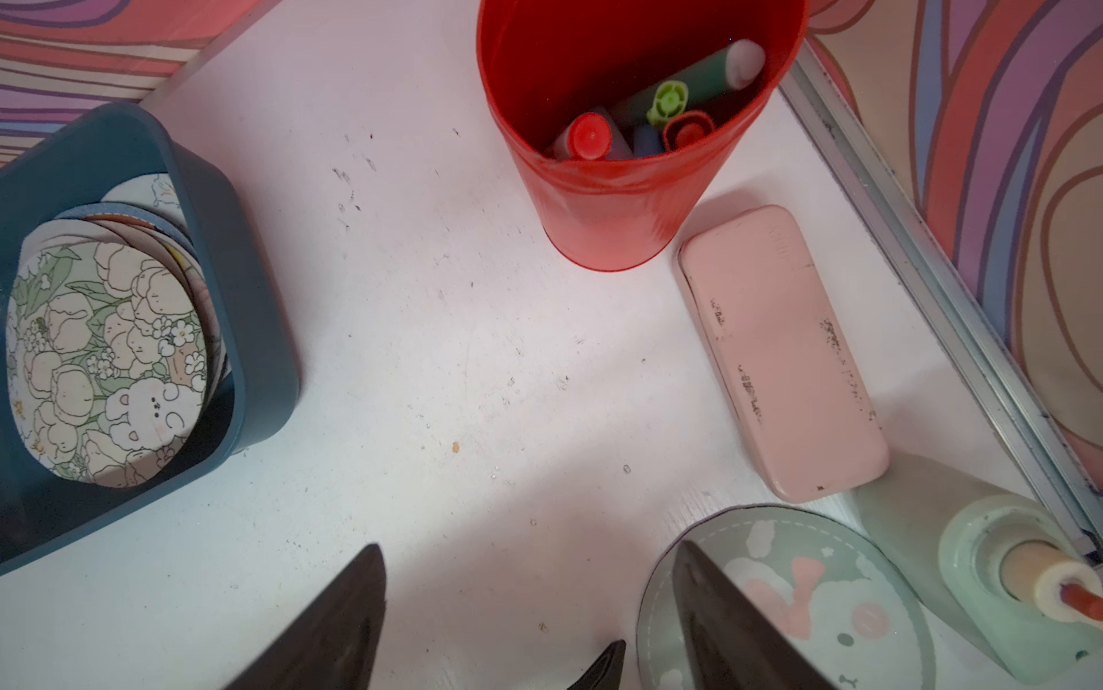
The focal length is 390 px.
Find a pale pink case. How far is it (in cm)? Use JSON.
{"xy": [810, 427], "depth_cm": 23.1}
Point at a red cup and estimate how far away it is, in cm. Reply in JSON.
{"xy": [592, 202], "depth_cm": 15.4}
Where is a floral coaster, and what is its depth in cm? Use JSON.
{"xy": [105, 332], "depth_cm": 30.1}
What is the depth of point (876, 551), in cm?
24.9
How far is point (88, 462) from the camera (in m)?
0.305
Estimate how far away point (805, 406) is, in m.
0.232
